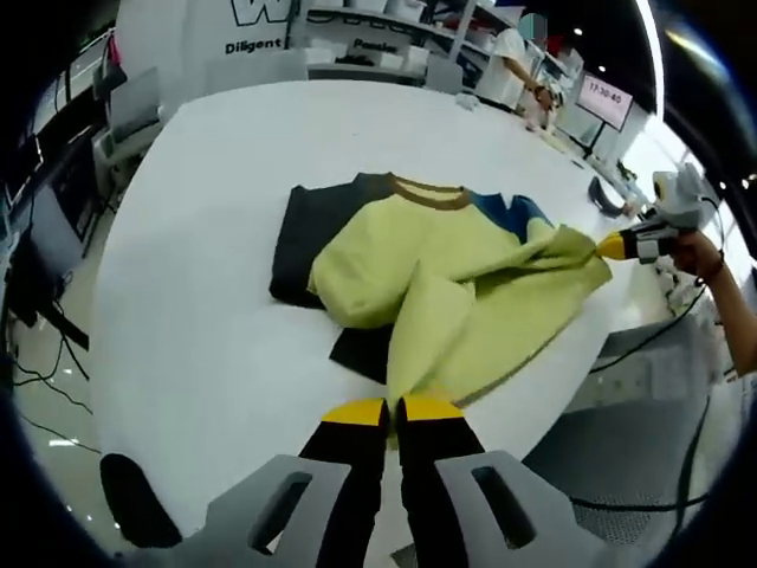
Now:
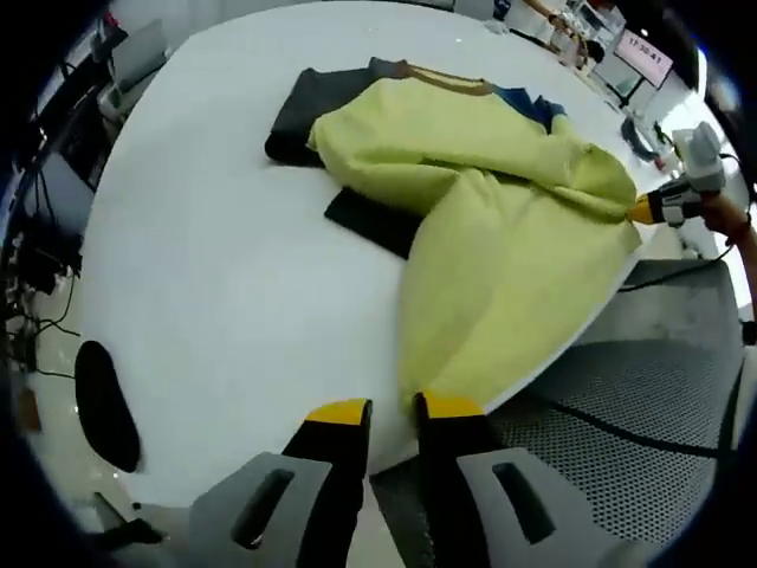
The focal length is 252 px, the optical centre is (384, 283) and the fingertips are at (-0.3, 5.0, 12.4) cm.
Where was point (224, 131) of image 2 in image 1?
[221, 253]
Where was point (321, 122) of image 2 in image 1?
[318, 264]
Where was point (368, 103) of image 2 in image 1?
[359, 235]
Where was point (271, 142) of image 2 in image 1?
[274, 286]
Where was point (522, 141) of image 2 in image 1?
[499, 254]
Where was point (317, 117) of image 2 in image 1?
[314, 258]
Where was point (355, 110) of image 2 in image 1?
[348, 245]
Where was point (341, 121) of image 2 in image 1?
[336, 260]
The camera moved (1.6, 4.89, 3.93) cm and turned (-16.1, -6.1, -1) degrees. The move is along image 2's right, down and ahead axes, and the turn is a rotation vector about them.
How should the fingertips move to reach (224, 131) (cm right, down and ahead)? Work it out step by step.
In image 1: (221, 253)
Lens distortion: too large to triangulate
Estimated depth ≈ 16.7 cm
Right of the camera ≈ -14.9 cm
Down from the camera ≈ -14.2 cm
From the fingertips = (right, down, depth) − fingertips = (-14.9, -14.2, 16.7) − (-0.3, 5.0, 12.4) = (-14.6, -19.2, 4.3) cm
Between the fingers? no
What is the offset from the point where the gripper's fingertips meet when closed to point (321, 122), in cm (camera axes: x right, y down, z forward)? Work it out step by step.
In image 1: (318, 264)
Lens distortion: too large to triangulate
Estimated depth ≈ 15.8 cm
Right of the camera ≈ -4.8 cm
Down from the camera ≈ -12.2 cm
From the fingertips = (right, down, depth) − fingertips = (-4.8, -12.2, 15.8) − (-0.3, 5.0, 12.4) = (-4.5, -17.2, 3.4) cm
Between the fingers? no
